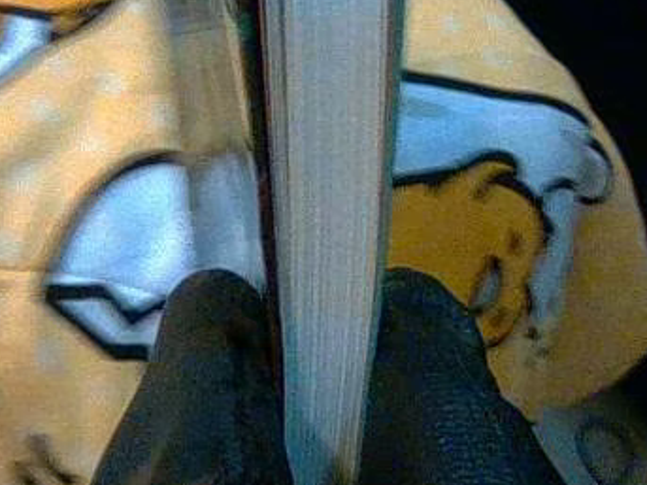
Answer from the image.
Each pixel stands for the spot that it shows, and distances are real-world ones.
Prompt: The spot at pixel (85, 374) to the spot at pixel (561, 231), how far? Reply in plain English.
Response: Straight line: 0.241 metres.

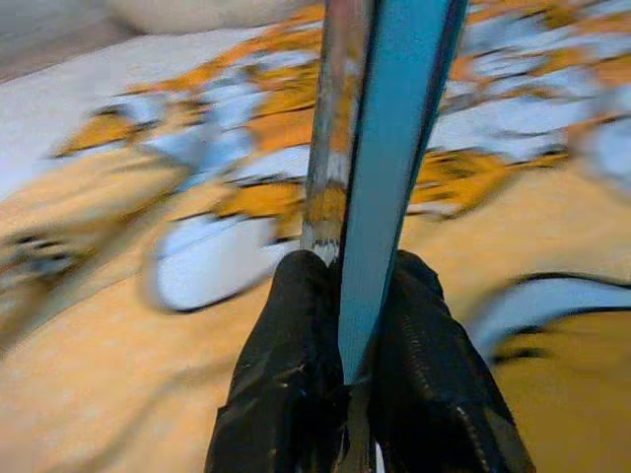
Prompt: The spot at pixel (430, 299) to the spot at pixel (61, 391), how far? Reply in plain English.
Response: Straight line: 0.282 metres.

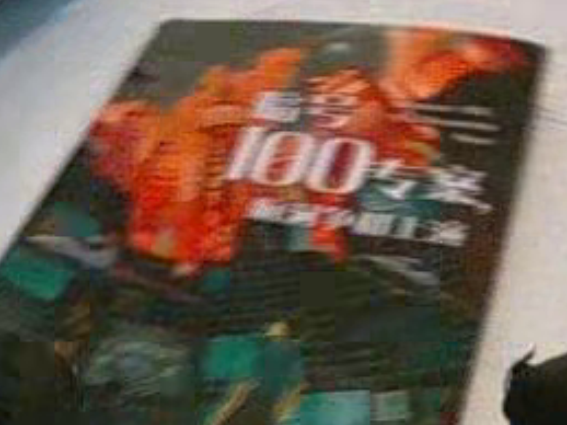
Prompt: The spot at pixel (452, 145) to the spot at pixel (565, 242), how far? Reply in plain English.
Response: Straight line: 0.047 metres.

